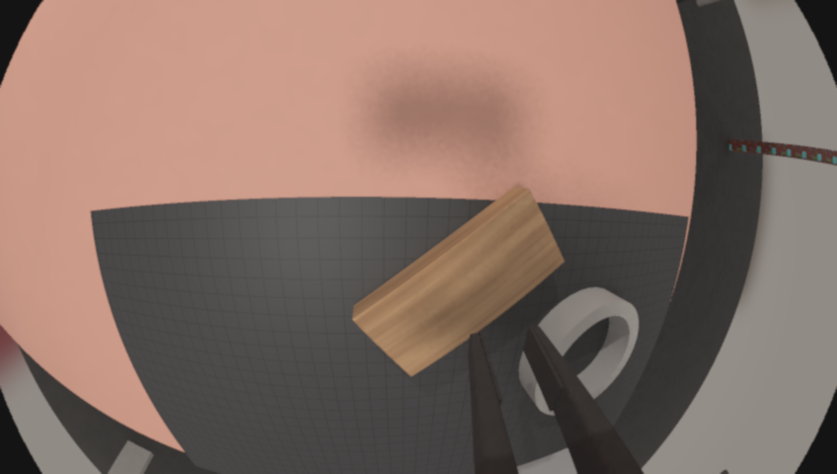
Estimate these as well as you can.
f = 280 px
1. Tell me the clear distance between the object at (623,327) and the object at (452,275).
Around 3.7 cm
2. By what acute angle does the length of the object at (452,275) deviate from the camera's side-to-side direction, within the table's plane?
Around 35°
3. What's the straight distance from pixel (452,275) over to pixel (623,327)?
Around 15.0 cm
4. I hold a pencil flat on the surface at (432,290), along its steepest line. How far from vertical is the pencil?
Around 90°
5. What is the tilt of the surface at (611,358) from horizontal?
Around 90°
